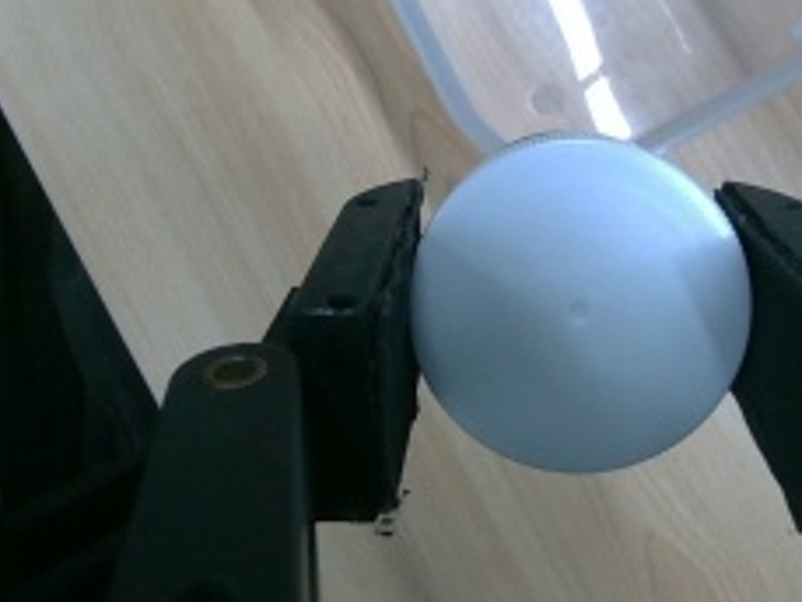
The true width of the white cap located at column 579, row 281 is 3.7 cm.
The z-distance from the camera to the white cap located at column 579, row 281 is 8.3 cm.
